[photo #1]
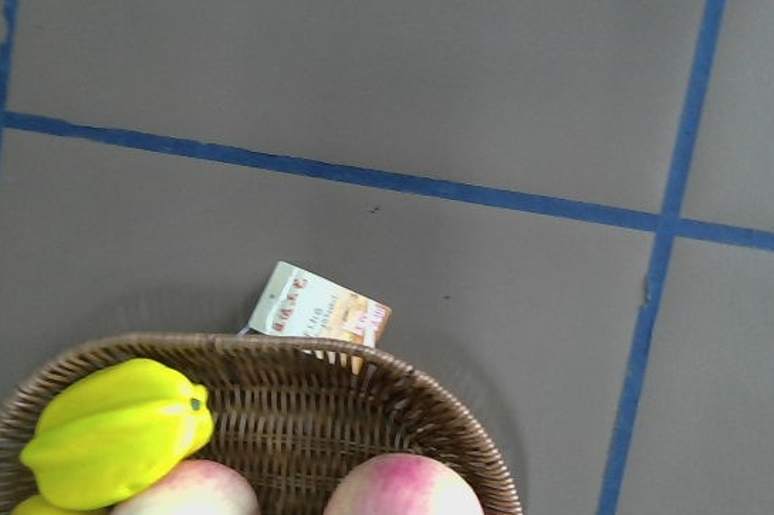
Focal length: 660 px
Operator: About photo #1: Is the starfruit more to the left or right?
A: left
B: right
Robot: A: left
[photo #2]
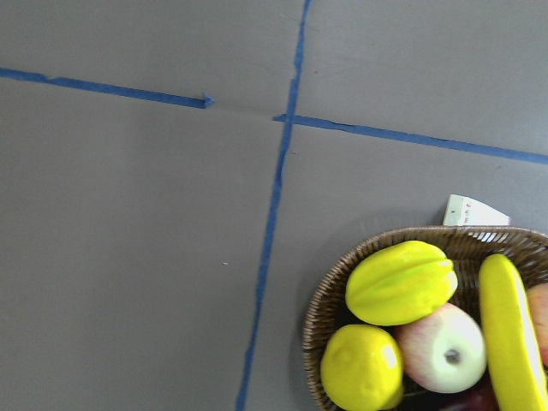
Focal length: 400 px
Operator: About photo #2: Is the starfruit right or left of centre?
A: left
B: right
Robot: B: right
